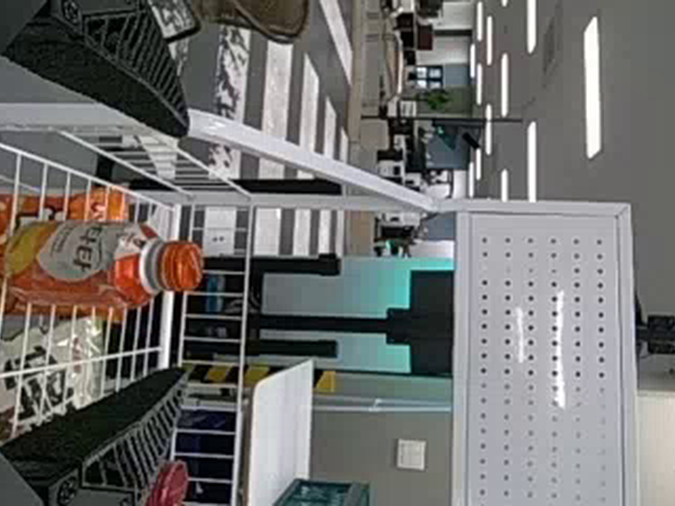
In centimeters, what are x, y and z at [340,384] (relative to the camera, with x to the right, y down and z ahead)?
(1.9, 62.5, 217.2)

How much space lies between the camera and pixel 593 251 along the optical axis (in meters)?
0.482

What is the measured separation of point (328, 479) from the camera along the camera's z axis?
6.968 ft

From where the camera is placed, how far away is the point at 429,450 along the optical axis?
6.635 feet

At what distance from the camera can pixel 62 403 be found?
1.733 feet

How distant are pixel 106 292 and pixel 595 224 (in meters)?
0.478

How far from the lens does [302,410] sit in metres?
1.601

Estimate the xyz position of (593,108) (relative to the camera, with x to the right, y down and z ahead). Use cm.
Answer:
(220.0, -124.2, 374.6)

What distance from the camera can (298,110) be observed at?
403.6 centimetres

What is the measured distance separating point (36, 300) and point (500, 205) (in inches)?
17.40

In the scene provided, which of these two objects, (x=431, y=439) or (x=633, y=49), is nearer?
(x=431, y=439)

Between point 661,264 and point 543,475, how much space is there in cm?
277.5

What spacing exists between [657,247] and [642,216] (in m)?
0.307

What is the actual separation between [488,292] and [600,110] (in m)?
3.974

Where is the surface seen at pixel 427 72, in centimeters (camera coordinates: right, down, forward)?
(146.5, -293.4, 731.0)

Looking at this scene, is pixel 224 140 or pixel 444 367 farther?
pixel 444 367

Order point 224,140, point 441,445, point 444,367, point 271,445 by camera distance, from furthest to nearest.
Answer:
point 441,445
point 444,367
point 271,445
point 224,140

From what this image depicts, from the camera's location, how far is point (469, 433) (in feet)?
1.583

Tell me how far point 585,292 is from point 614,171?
11.353ft

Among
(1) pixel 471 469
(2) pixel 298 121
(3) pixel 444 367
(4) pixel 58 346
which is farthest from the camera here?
(2) pixel 298 121

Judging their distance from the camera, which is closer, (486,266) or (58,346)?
(486,266)

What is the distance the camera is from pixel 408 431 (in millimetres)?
2053

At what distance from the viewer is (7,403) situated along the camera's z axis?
20.50 inches
